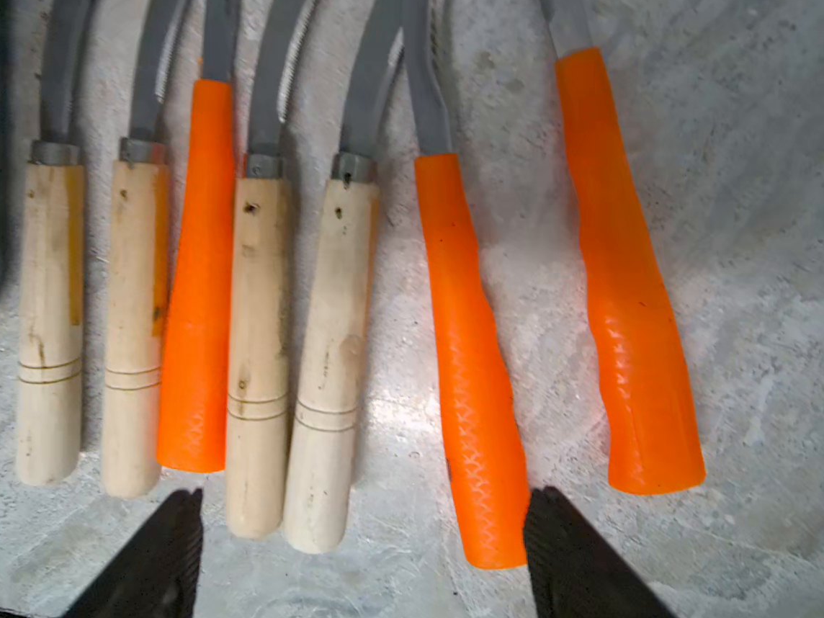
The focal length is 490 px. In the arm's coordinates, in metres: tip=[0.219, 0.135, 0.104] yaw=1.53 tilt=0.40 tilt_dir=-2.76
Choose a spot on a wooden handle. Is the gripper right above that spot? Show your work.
Wooden handle: at (338, 308)
Spot straight below the gripper: (398, 349)
Offset right in the picture ≈ -0.019 m
Offset up in the picture ≈ 0.020 m
Picture right, in the arm's axes = (cos(yaw), sin(yaw)) = (cos(1.53), sin(1.53)) = (0.041, 0.999)
Picture up, in the arm's axes = (-sin(yaw), cos(yaw)) = (-0.999, 0.041)
Move = offset right * picture right + offset up * picture up = -0.019 * (0.041, 0.999) + 0.020 * (-0.999, 0.041) = (-0.021, -0.018) m
Target = tip + move = (0.219, 0.135) + (-0.021, -0.018) = (0.198, 0.117) m
Length of the move = sqrt((-0.021)^2 + (-0.018)^2) = 0.028 m
Lined up (within 0.02 m)? 0.028 >= 0.02, so no
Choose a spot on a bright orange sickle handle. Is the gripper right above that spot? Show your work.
Bright orange sickle handle: at (199, 299)
Spot straight below the gripper: (398, 349)
Offset right in the picture ≈ -0.075 m
Offset up in the picture ≈ 0.019 m
Picture right, in the arm's axes = (cos(yaw), sin(yaw)) = (cos(1.53), sin(1.53)) = (0.041, 0.999)
Picture up, in the arm's axes = (-sin(yaw), cos(yaw)) = (-0.999, 0.041)
Move = offset right * picture right + offset up * picture up = -0.075 * (0.041, 0.999) + 0.019 * (-0.999, 0.041) = (-0.022, -0.074) m
Target = tip + move = (0.219, 0.135) + (-0.022, -0.074) = (0.197, 0.061) m
Length of the move = sqrt((-0.022)^2 + (-0.074)^2) = 0.077 m
Lined up (within 0.02 m)? 0.077 >= 0.02, so no
